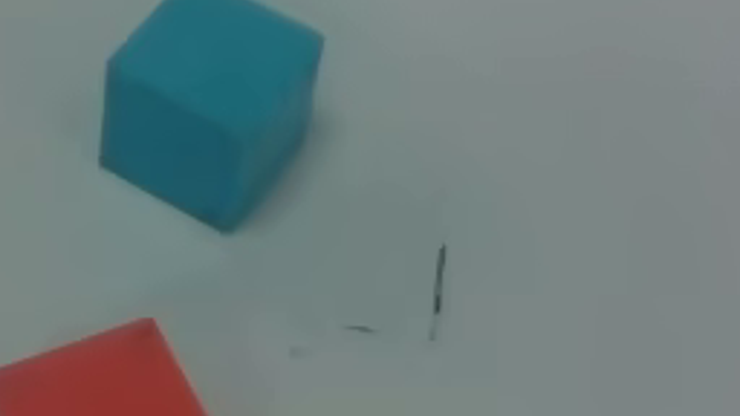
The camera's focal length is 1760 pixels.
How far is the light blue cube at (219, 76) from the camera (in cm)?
43.0
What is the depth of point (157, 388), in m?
0.364
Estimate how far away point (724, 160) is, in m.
0.468
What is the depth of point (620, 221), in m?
0.452
